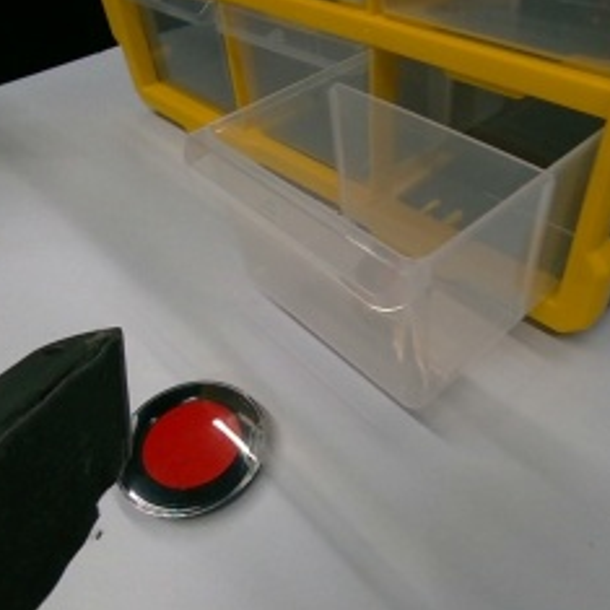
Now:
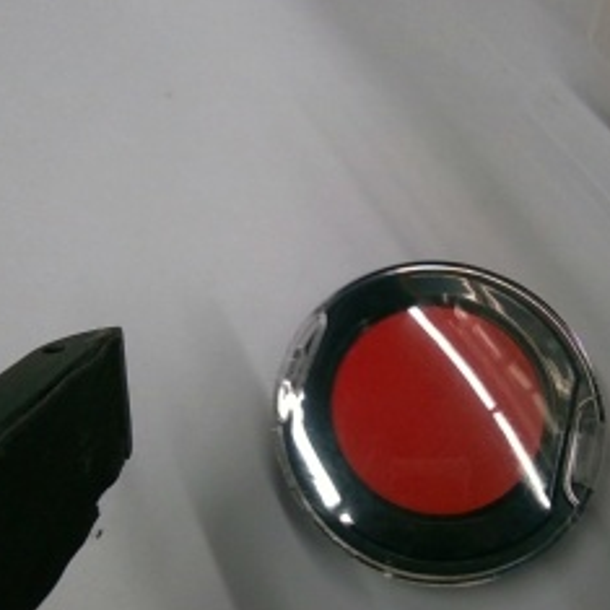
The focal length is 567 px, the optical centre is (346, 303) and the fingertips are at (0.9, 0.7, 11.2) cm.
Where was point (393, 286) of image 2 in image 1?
[167, 398]
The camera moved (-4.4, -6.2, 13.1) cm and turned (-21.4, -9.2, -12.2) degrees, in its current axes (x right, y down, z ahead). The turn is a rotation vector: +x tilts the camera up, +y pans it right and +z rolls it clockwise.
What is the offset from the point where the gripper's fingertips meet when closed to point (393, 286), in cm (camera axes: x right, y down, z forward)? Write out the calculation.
Match in image 1: (167, 398)
Lens distortion: small
Corrected for the turn = (167, 398) rotated by (21.4, 9.2, 12.2) degrees = (268, 155)
Parallax in y = 155 - 286 = -131 px
Pixels from centre = 155 - 303 = -148 px
Depth = (focal length * move down - pixels from centre * move ahead) / parallax = (567 * (-6.2) - (-148) * 13.1) / (-131) = (-3515.4 - (-1938.8)) / (-131) = -1576.6 / (-131) = 12.0 cm
Right of the camera = (x - centre x) * depth / focal length = (393 - 346) * 12.0 / 567 = 1.0 cm
Down from the camera = (y - centre y) * depth / focal length = (286 - 303) * 12.0 / 567 = -0.4 cm
From the fingertips = (right, down, depth) - fingertips = (1.0, -0.4, 12.0) - (0.9, 0.7, 11.2) = (0.1, -1.1, 0.8) cm
Is that point where the fingertips would close? maybe
